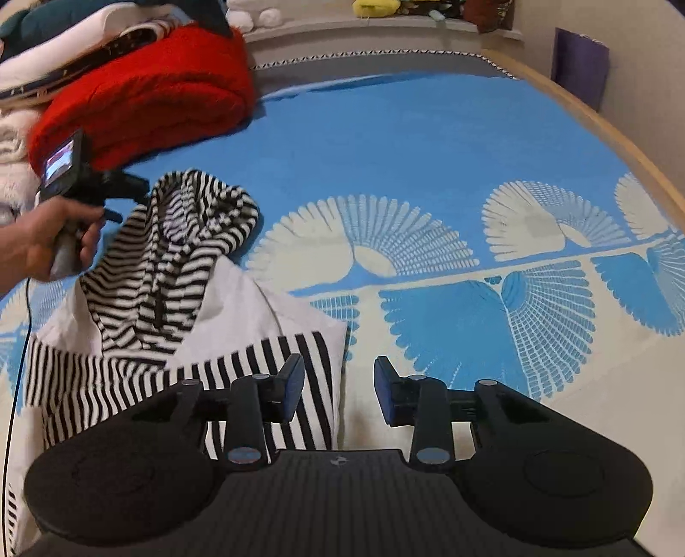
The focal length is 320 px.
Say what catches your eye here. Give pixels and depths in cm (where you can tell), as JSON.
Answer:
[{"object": "blue patterned bed sheet", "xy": [428, 150], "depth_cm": 47.5}, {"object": "wooden bed rail", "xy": [600, 128]}, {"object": "black-and-white striped hood", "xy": [180, 239]}]

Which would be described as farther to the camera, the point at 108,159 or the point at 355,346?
the point at 108,159

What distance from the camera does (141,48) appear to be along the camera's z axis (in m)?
0.432

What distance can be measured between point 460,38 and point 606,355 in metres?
1.090

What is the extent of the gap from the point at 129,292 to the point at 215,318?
14.8cm

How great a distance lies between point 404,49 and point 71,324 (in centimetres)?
115.6

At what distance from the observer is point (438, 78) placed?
0.674 m

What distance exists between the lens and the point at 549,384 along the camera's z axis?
9.74 inches

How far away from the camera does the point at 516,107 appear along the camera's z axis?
1.868 feet

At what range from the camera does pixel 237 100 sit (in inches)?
20.94

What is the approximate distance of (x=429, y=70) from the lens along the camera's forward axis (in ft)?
2.328

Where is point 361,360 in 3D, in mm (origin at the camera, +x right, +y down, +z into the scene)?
(20, 65, 287)

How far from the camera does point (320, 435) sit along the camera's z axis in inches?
9.10

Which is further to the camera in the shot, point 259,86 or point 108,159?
point 259,86

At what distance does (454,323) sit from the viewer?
29.9 centimetres

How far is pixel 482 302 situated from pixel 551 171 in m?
0.320

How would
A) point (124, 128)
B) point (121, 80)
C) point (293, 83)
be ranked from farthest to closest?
1. point (293, 83)
2. point (124, 128)
3. point (121, 80)

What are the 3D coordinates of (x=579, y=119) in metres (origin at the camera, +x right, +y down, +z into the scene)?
(0.579, -0.409, 0.527)
